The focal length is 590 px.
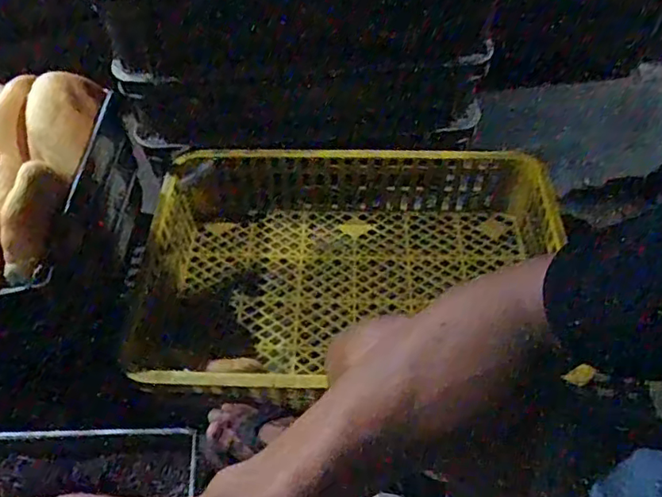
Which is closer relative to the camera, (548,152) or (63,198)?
(63,198)

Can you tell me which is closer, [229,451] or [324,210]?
[229,451]

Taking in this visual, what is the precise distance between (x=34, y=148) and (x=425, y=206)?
60.3cm

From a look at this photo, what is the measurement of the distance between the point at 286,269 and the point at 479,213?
339 millimetres

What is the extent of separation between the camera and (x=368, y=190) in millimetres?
1011

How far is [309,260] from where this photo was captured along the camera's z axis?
39.23 inches

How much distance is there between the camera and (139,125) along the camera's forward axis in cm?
99.9

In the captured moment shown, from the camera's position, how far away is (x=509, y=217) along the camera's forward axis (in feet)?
3.300

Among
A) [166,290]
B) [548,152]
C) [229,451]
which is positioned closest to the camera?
[229,451]

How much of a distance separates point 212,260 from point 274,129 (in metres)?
0.238

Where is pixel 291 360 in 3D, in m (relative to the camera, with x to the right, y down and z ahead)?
(-0.058, 0.166, 0.883)

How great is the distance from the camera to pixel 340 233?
1.028m

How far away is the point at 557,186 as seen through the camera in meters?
0.999

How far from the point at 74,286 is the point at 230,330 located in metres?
0.240

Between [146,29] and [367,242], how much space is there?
1.561 feet

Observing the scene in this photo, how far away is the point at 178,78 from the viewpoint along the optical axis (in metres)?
0.903

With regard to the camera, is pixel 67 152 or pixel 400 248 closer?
pixel 67 152

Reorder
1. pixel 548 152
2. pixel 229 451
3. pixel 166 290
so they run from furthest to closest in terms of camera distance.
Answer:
1. pixel 548 152
2. pixel 166 290
3. pixel 229 451

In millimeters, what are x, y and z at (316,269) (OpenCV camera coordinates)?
(-24, 35, 990)

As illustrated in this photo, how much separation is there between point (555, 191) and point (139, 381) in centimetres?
72.2

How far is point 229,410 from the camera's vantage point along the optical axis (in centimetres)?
73.8

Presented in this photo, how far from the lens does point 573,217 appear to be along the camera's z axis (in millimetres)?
994

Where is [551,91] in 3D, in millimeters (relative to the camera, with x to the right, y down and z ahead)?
(358, -255, 966)
